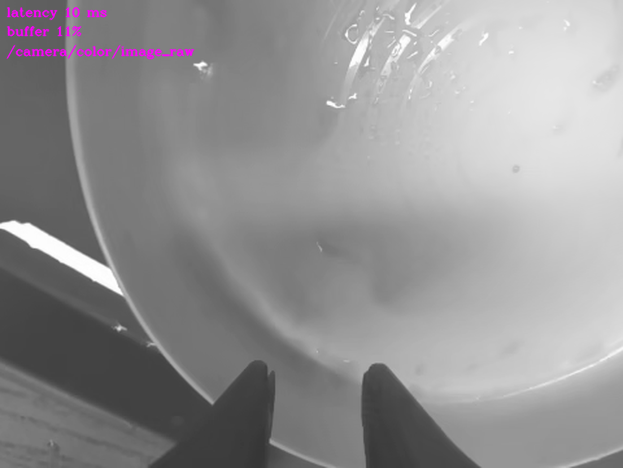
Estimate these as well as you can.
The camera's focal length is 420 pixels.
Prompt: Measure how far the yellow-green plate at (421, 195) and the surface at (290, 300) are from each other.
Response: ~4.4 centimetres.

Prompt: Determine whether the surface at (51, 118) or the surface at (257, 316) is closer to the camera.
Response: The surface at (51, 118).

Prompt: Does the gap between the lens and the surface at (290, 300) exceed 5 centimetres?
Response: Yes.

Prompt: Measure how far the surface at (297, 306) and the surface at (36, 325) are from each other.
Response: ~6.5 centimetres.

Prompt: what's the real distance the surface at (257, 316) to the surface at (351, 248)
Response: ~3.1 centimetres.

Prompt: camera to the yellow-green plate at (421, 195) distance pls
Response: ~10.5 centimetres.

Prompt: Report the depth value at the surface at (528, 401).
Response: ~12.8 centimetres.

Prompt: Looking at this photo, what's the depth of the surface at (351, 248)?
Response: ~11.0 centimetres.

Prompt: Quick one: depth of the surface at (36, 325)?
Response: ~10.4 centimetres.

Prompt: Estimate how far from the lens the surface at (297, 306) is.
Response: ~11.5 centimetres.

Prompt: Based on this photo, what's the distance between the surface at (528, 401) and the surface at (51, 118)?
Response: ~15.0 centimetres.

